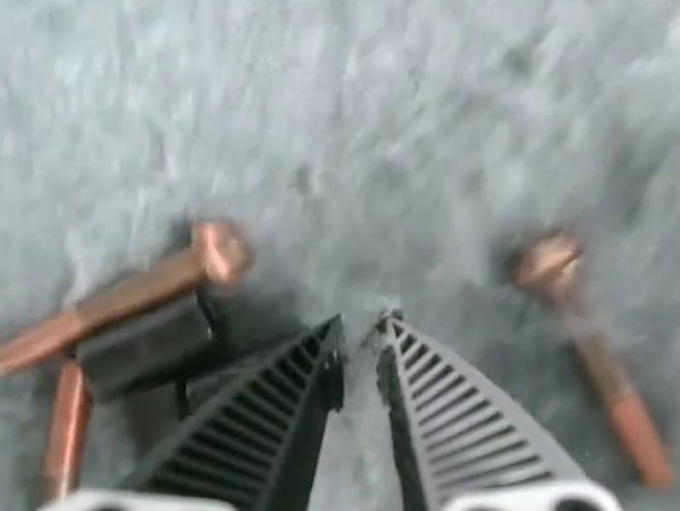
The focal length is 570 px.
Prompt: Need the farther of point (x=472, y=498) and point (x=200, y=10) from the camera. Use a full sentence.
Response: Out of point (x=472, y=498) and point (x=200, y=10), the one further from the camera is point (x=200, y=10).

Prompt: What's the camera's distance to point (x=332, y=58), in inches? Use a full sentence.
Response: The z-distance from the camera to point (x=332, y=58) is 6.3 inches.

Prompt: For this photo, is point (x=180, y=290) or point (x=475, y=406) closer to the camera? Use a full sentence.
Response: Between point (x=180, y=290) and point (x=475, y=406), the one closer to the camera is point (x=475, y=406).

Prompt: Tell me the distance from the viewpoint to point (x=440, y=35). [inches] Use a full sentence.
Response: The range from the camera to point (x=440, y=35) is 6.3 inches.

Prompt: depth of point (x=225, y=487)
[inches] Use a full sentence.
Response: The distance between the lens and point (x=225, y=487) is 3.4 inches.

